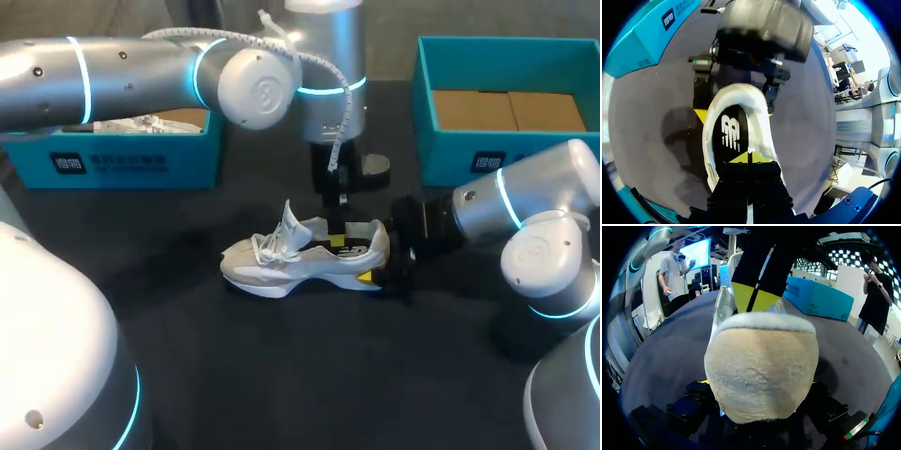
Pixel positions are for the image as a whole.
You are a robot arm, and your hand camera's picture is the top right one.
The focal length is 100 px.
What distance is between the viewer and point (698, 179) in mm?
155

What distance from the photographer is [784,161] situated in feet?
0.72

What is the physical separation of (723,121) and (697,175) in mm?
138

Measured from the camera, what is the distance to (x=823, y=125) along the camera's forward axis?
28.3 cm

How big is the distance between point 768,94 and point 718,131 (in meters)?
0.09

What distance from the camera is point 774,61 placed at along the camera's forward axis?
10.4cm

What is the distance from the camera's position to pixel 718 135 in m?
0.14

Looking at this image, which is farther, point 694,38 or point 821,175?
point 821,175

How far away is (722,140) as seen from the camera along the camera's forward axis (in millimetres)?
139

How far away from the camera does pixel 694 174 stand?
15.3cm

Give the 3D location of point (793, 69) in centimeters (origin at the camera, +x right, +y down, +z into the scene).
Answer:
(12.9, -13.5, 25.3)

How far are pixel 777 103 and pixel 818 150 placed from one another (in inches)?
9.17

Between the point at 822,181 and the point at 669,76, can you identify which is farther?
the point at 822,181

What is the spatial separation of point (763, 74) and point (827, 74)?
360mm

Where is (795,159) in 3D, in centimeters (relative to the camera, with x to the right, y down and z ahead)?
(12.4, 12.4, 23.2)

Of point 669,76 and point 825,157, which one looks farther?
point 825,157

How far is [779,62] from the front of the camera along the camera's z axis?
0.11 metres

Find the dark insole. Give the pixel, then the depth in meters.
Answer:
[729, 135], 0.144 meters
